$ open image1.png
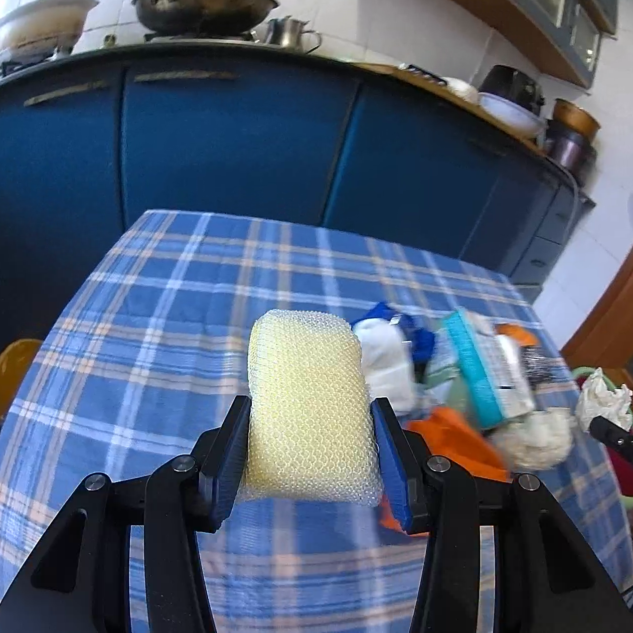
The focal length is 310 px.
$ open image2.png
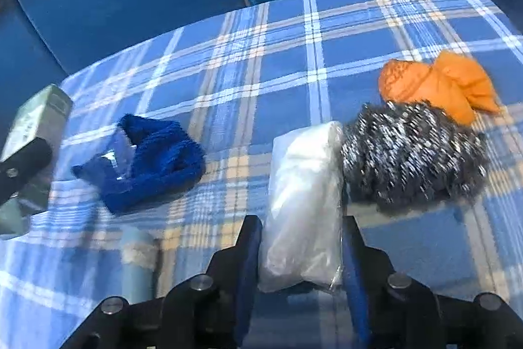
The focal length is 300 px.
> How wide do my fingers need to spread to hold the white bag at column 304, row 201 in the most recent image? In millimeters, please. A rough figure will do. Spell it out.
twenty-nine millimetres
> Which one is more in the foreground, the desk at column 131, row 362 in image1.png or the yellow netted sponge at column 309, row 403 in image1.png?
the yellow netted sponge
